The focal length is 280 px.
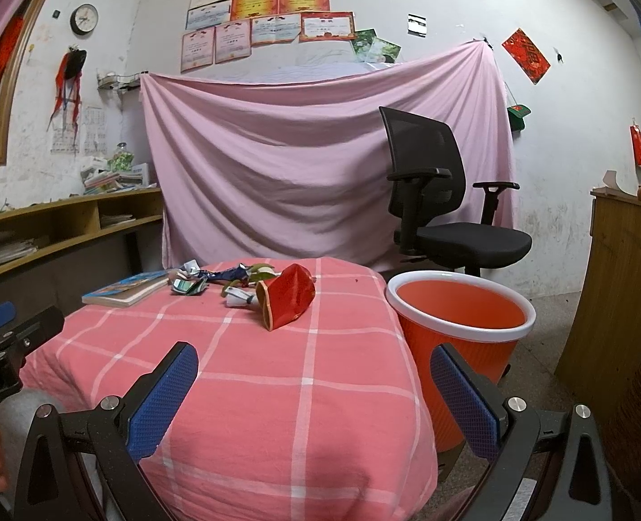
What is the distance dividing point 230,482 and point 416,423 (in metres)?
0.147

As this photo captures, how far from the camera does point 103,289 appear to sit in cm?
40.6

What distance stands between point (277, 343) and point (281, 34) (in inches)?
57.34

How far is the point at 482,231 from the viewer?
2.980 feet

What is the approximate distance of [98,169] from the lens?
939 millimetres

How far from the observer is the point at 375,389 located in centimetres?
21.2

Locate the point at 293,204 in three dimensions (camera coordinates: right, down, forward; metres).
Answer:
(-0.121, -0.249, 1.212)

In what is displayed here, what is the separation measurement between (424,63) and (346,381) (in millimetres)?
1440

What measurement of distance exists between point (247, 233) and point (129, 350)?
1.018 m

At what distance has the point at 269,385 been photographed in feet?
0.695

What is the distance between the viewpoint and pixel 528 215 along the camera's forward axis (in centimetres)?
124.9

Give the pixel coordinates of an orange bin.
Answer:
(460,323)

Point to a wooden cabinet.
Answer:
(620,287)

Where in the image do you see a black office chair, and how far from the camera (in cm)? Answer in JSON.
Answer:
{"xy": [471, 242], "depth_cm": 72.5}

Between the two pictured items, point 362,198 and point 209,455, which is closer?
point 209,455

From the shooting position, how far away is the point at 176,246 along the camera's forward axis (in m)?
1.206

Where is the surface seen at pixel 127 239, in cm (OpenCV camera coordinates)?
(-108.3, -12.0, 128.0)

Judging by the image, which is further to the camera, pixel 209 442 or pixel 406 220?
pixel 406 220

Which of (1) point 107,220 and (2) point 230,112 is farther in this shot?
(2) point 230,112

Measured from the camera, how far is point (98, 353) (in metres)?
0.228

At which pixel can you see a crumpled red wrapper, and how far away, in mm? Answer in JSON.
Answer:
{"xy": [288, 294], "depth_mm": 325}
